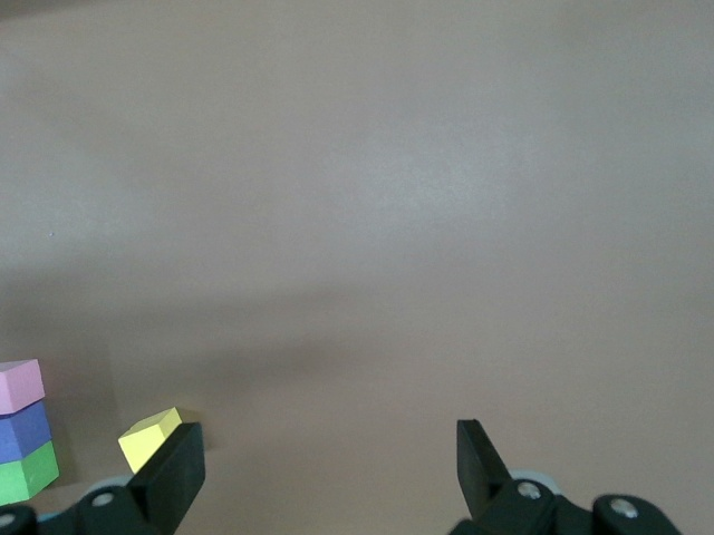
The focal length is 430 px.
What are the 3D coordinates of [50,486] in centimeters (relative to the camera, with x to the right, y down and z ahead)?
(-48.0, 33.8, 66.6)

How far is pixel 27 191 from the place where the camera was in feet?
2.06

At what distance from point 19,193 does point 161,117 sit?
23.9cm

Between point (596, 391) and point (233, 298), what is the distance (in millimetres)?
563

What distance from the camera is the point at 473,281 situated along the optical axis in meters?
0.64

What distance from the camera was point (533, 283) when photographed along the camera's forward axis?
0.64 meters

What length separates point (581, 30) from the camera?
1.981 feet

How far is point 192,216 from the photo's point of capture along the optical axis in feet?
2.06

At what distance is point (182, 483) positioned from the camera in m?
0.13

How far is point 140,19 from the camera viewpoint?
605 millimetres

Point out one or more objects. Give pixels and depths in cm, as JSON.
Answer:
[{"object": "yellow cube", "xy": [145, 438], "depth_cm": 59.4}]

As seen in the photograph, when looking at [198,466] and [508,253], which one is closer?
[198,466]

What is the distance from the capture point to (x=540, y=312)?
2.096ft

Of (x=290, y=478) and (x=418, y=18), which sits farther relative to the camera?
(x=290, y=478)

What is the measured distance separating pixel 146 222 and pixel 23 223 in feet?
0.60

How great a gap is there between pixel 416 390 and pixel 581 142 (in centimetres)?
43.6

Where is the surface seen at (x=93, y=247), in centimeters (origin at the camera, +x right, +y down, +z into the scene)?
(-39.4, -3.2, 63.4)

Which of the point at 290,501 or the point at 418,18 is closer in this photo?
the point at 418,18
